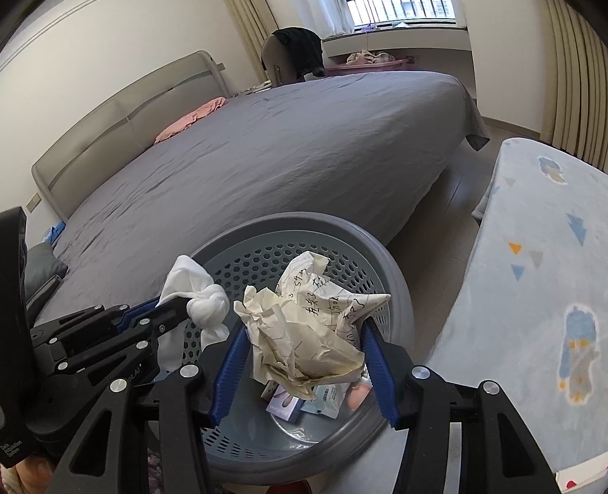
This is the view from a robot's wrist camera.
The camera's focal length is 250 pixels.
So how far away from us is the tissue at 202,294 in this picture? No need to be exact. Tell me briefly.
About 6 inches.
So how far away from us is the point at 359,467 in this picture? No need to be exact. Tell me briefly.
About 4 inches.
So how far away from us is the point at 351,59 in this picture? No need to be exact. Tell me briefly.
About 69 inches.
So how far away from us is the point at 146,305 in this picture? No need to be exact. Tell me briefly.
About 6 inches.
So how far away from us is the point at 234,294 in this picture? No need to be exact. Tell me briefly.
About 13 inches.
So how far away from us is the point at 385,390 in this picture? No need to be exact. Tell me briefly.
About 3 inches.
Relative to the camera, is the point at 247,270 nearer than the point at 176,92? Return a boolean.
true
how far between the tissue at 202,294 and the point at 359,467
No need to be exact. Tell me briefly.
That's roughly 6 inches.
